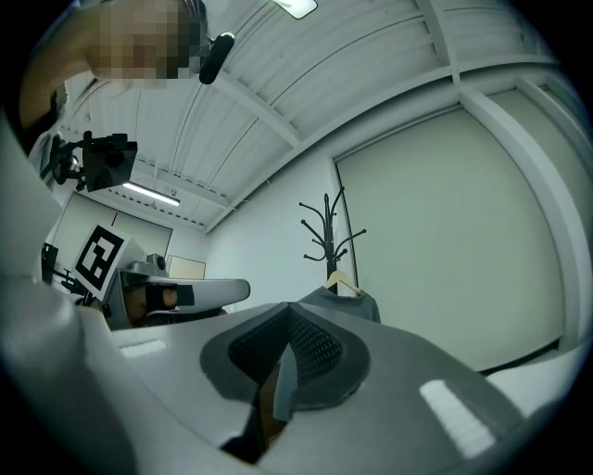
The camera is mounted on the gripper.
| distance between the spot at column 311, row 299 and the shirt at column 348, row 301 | 17.3 cm. |
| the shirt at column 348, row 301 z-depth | 55.9 cm. |
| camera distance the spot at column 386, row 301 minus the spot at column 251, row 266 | -95.7 cm. |
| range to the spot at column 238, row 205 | 267.6 cm. |
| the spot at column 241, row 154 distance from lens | 173.8 cm. |
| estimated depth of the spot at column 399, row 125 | 100.7 cm. |
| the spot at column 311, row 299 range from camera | 53.4 cm. |
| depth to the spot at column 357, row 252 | 106.1 cm. |
